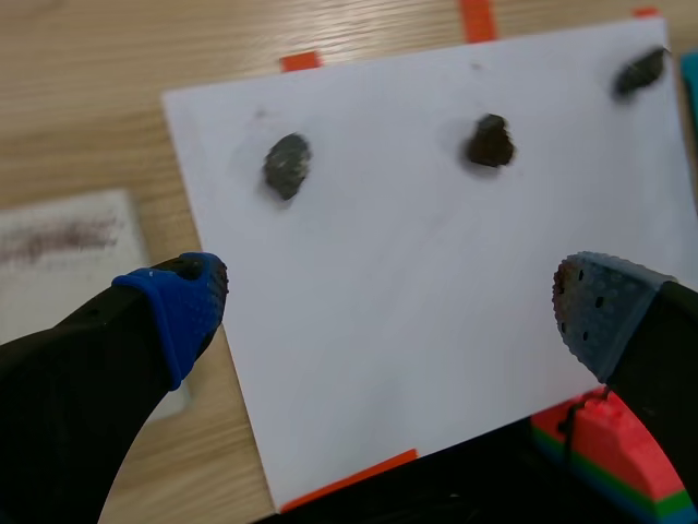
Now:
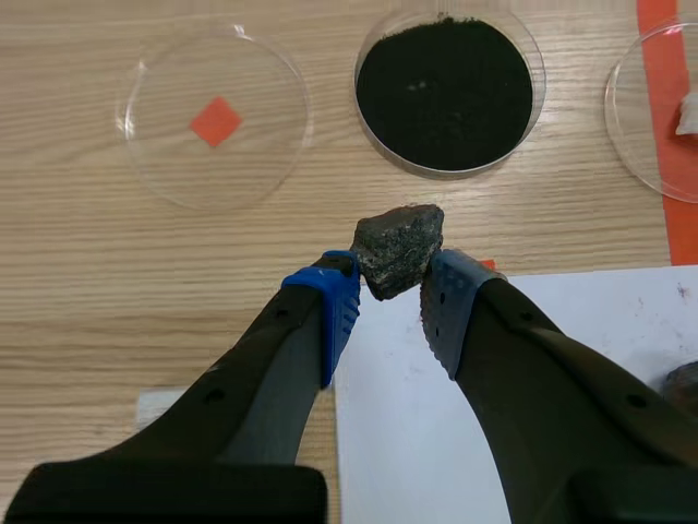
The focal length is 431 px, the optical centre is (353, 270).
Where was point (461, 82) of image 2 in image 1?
out of view
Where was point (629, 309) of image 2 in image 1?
[437, 84]
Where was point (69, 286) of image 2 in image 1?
out of view
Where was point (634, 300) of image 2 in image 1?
[440, 76]
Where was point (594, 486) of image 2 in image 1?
on the gripper
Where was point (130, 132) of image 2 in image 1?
out of view
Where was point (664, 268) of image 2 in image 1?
[459, 47]
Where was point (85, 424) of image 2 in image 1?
out of view
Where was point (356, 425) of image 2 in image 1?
[216, 218]
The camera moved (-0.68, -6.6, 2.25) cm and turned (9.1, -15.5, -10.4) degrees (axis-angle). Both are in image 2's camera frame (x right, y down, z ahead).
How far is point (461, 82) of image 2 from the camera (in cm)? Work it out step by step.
Match in image 1: out of view, so can't triangulate
Depth by eye ≈ 20.4 cm
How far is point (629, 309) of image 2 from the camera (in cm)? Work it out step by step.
Match in image 1: (437, 84)
Lens distortion: small
Corrected for the turn = (437, 84) rotated by (-9.1, 15.5, 10.4) degrees = (588, 176)
Disparity in y = 176 - 309 = -133 px
Pixels from centre = 176 - 270 = -94 px
Depth = (focal length × move down - pixels from centre × move ahead) / disparity = (431 × (-6.6) - (-94) × 2.25) / (-133) = (-2844.6 - (-211.5)) / (-133) = -2633.1 / (-133) = 19.8 cm
